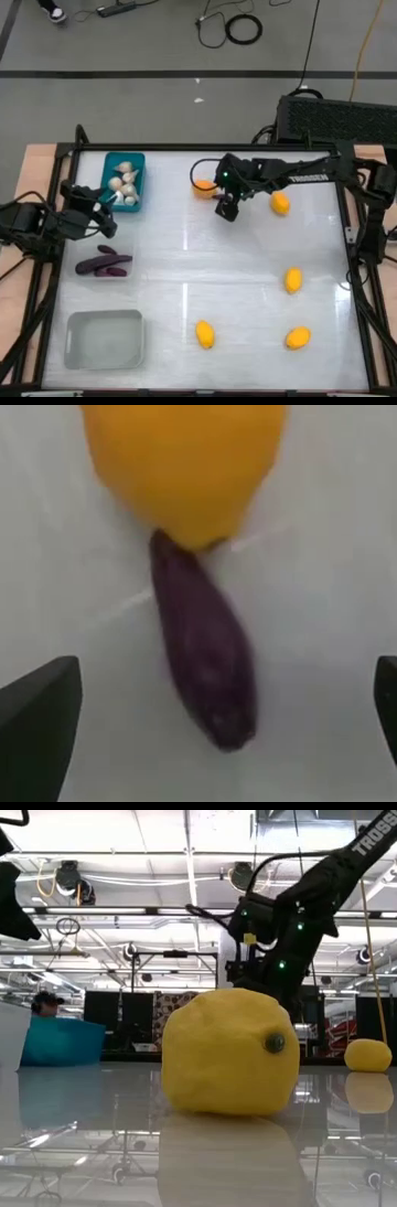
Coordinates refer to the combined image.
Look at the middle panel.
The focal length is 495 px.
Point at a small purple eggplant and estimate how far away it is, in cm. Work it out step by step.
Location: (206, 643)
Edges: (166, 648), (242, 628)
Size in the image = √((242 − 166)² + (648 − 628)²) = 79 px
Physical size ≈ 2.0 cm
Depth = focal length × physical size / size in the image = 495 × 2.0 / 79 = 12.5 cm
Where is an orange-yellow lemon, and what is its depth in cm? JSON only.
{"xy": [180, 423], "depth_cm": 9.9}
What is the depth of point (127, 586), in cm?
13.9
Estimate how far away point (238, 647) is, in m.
0.122
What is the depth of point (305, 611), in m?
0.139
